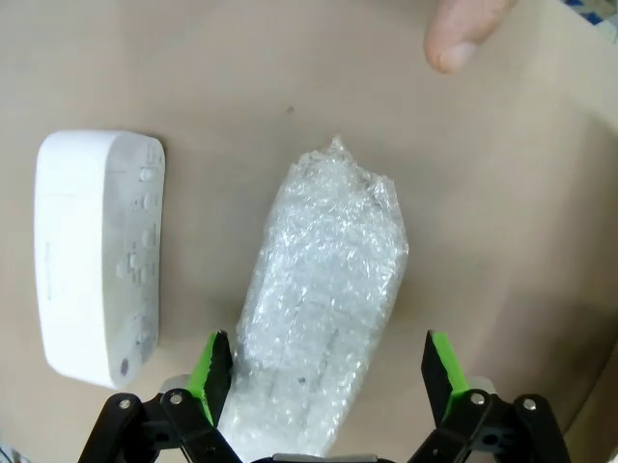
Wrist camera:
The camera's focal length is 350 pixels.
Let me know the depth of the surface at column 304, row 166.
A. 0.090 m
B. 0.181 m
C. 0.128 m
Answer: C
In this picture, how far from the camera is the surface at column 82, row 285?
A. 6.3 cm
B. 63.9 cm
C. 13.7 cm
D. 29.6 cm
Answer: C
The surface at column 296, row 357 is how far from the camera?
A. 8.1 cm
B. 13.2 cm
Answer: B
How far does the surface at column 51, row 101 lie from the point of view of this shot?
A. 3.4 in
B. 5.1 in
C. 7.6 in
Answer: C
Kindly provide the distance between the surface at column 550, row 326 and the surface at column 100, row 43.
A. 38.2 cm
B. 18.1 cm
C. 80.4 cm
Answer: A
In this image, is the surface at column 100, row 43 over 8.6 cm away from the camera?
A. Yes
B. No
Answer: A
